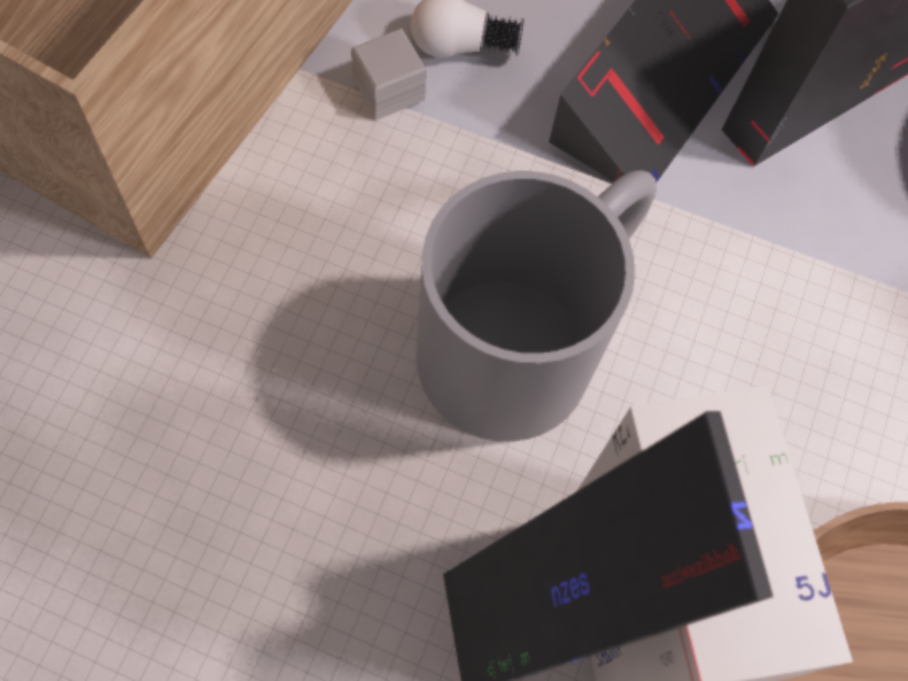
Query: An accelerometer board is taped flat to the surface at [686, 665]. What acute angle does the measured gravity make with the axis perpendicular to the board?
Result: 90°
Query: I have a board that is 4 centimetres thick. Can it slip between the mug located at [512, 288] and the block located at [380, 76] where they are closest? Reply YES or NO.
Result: YES
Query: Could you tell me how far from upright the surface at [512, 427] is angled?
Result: 0°
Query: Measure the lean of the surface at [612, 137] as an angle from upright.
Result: 54°
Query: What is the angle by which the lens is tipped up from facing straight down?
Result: 22°
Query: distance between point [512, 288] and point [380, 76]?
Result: 10 centimetres
